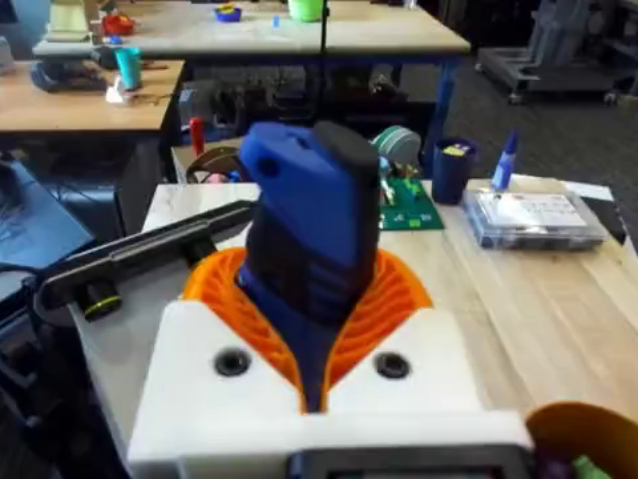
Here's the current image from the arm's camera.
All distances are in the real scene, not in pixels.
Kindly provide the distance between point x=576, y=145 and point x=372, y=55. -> roughly 1.63 m
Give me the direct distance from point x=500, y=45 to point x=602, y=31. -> roughly 0.84 m
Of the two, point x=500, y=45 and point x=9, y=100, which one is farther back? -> point x=500, y=45
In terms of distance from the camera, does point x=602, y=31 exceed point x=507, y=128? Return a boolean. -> true
